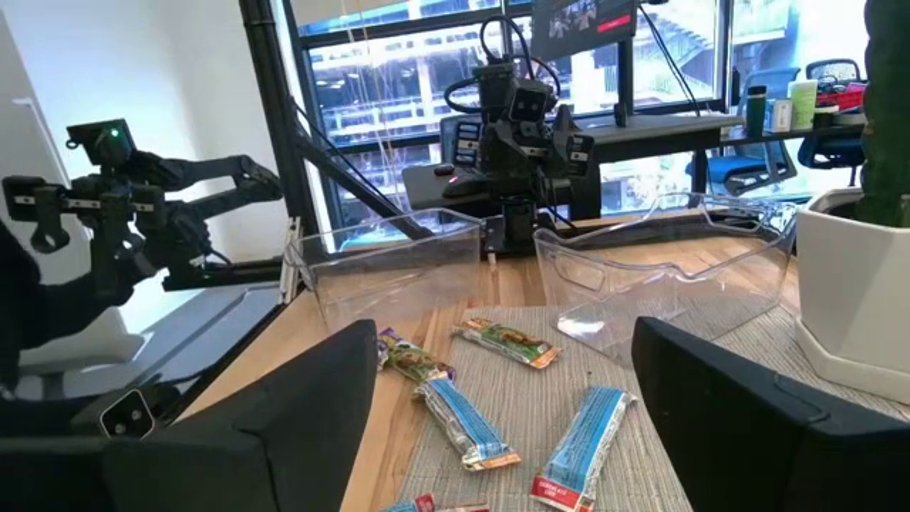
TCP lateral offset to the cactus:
30.1 cm right
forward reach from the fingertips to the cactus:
23.6 cm
